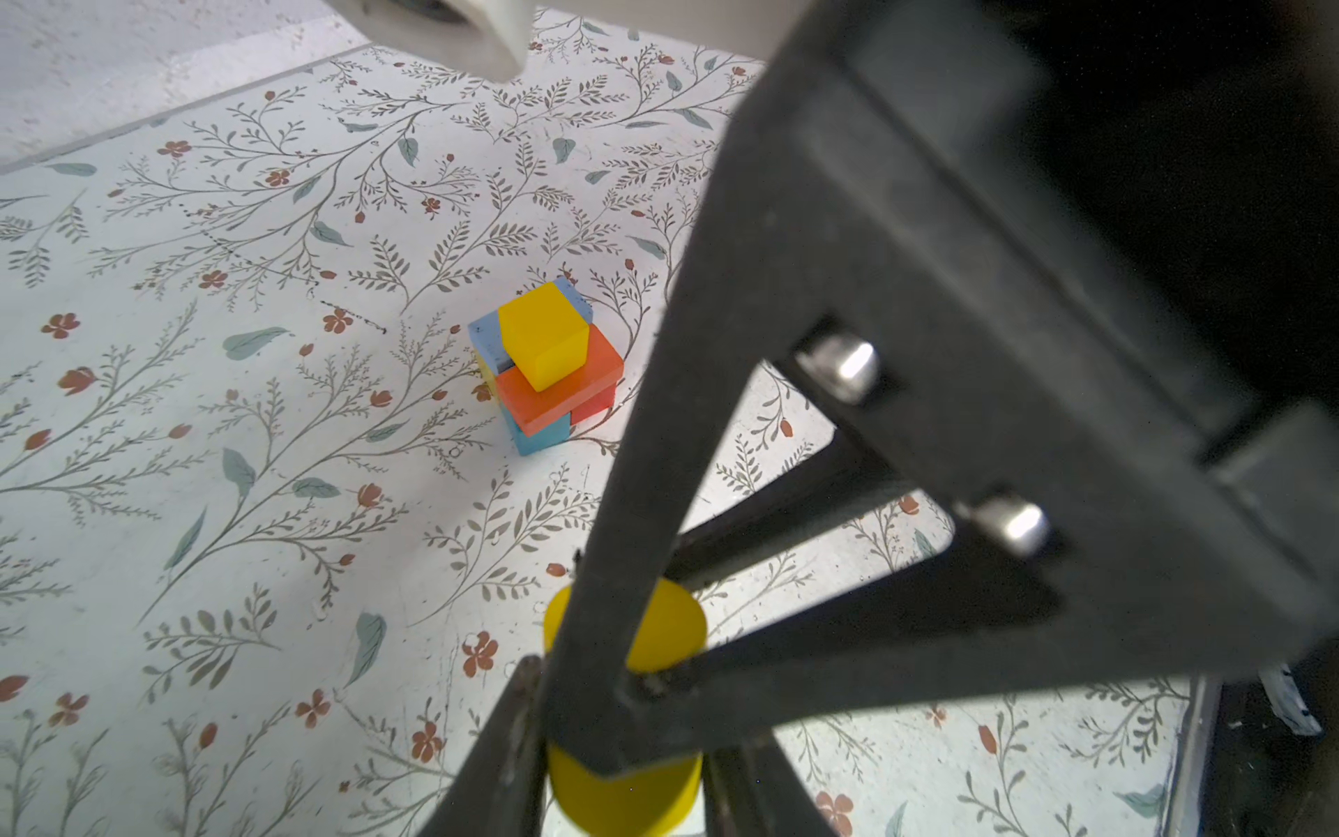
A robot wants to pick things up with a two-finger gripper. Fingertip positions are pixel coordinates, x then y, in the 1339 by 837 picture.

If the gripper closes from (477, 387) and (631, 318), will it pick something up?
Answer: Yes

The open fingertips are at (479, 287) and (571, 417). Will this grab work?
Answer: Yes

